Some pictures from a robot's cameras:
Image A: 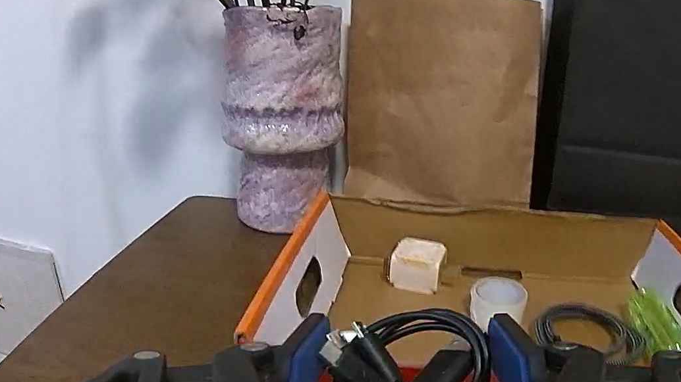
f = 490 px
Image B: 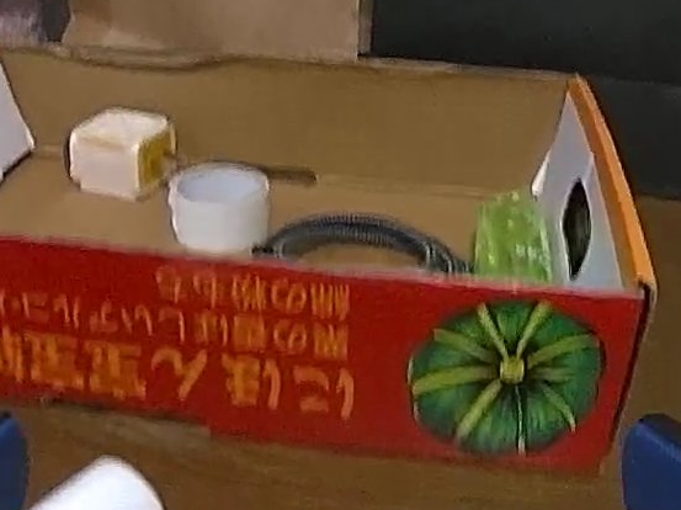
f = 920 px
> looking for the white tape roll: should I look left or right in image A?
Right
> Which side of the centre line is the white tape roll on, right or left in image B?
Left
